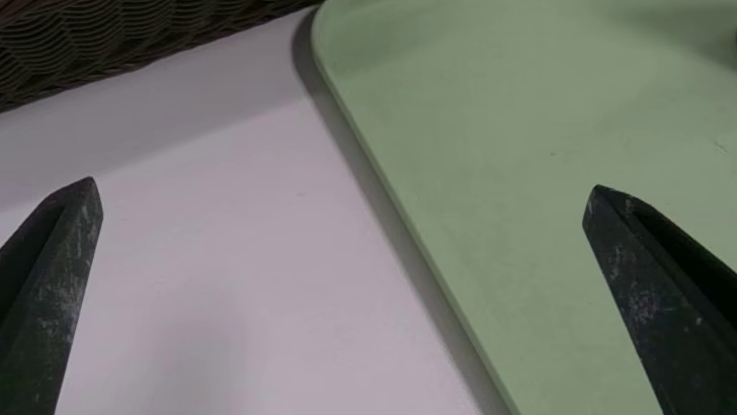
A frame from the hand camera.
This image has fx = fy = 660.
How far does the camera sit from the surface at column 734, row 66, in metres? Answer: 0.35 metres from the camera.
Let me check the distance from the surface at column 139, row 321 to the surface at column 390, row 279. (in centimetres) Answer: approx 10 centimetres
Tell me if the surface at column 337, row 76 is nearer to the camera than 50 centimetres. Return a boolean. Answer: True
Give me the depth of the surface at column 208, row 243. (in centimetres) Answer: The surface at column 208, row 243 sits about 27 centimetres away.
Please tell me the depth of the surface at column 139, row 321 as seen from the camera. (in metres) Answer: About 0.25 metres from the camera.
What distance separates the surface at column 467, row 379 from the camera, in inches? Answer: 10 inches or so.
